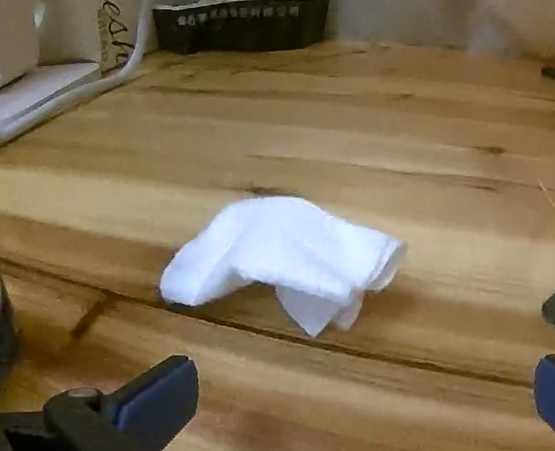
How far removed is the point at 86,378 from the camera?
0.201 metres

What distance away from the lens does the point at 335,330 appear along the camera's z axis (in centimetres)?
21.7

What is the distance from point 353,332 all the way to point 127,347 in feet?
0.302

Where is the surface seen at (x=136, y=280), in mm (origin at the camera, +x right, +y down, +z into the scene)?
(-68, 26, 257)

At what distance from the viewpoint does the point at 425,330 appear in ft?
0.698

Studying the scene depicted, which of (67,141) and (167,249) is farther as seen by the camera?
(67,141)

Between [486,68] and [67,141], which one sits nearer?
[67,141]

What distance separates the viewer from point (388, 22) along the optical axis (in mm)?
683

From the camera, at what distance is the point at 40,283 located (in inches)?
10.22

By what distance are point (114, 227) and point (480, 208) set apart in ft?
0.678

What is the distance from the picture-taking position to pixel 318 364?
0.659ft

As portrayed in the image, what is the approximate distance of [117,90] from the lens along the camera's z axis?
56.5cm

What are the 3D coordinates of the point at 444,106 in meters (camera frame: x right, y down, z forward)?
(0.144, -0.105, 0.458)

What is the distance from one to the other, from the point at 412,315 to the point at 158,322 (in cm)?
10.7

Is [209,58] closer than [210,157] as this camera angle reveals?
No

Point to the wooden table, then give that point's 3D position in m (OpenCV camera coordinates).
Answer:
(364,144), at (0.062, -0.058, 0.387)

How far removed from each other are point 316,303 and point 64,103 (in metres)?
0.407

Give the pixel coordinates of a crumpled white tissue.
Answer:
(283,266)

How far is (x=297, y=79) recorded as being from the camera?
21.59 inches
